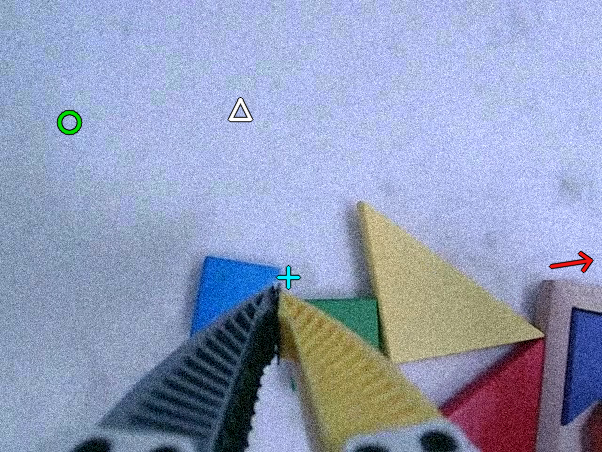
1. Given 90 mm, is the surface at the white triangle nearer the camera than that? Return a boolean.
False
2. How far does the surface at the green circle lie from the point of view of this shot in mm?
Approx. 184 mm
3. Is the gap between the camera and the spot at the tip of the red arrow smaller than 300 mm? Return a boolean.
True
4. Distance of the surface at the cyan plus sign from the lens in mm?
Approx. 182 mm
